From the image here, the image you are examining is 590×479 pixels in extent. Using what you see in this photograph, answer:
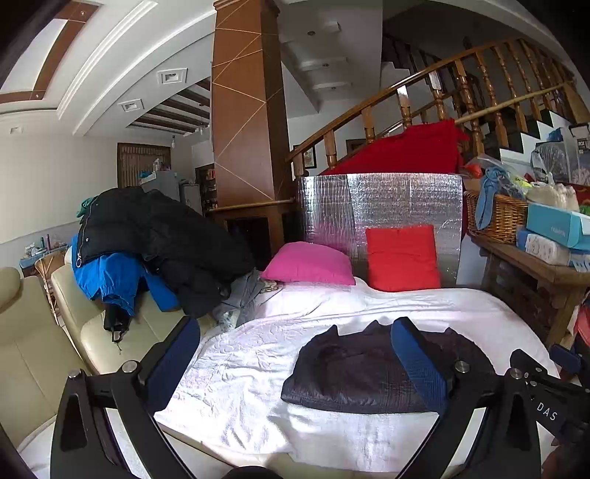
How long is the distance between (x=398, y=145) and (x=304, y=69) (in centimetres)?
314.3

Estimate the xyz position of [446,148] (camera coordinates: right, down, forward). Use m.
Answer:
(0.857, -0.582, 0.973)

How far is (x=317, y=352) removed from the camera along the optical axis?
47.8cm

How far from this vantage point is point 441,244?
1.108 meters

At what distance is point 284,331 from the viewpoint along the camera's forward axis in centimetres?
70.9

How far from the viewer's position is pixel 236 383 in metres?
0.473

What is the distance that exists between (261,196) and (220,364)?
0.843 m

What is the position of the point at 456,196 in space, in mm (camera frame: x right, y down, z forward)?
(894, -306, 996)

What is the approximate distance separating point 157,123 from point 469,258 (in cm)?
520.6

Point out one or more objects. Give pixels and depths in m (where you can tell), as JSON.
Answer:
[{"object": "cream sofa", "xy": [37, 350]}, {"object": "wicker basket", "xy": [494, 217]}, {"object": "silver foil panel", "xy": [380, 206], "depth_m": 1.176}, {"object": "white blanket", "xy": [243, 369], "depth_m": 0.525}, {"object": "pink pillow", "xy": [310, 264], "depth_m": 0.901}, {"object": "dark jacket", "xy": [369, 372], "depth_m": 0.426}]

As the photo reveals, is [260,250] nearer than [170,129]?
Yes

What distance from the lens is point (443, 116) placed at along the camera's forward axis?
1.059m

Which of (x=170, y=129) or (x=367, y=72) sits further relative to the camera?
(x=170, y=129)

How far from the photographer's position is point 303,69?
2.917 metres

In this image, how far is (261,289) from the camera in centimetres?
93.7

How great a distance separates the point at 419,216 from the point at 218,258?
1048 mm

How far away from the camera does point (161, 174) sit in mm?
3115
